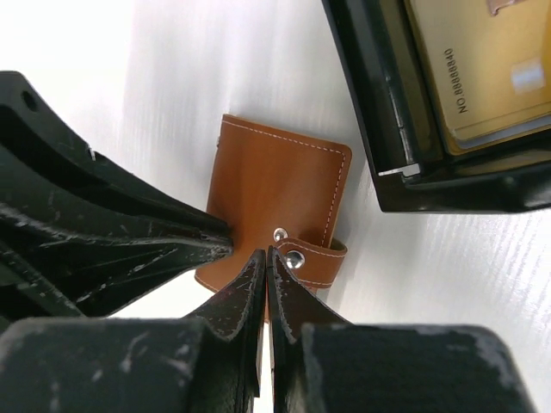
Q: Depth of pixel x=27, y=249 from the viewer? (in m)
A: Somewhere near 0.118 metres.
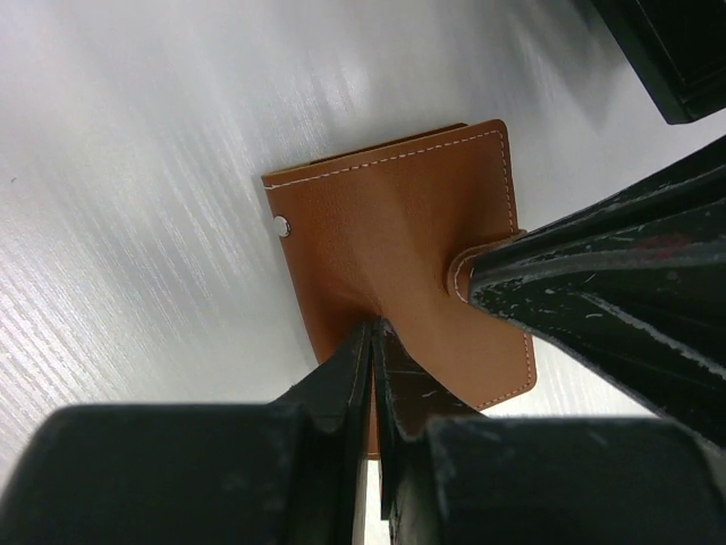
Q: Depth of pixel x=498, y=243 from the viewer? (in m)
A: Somewhere near 0.152 metres.
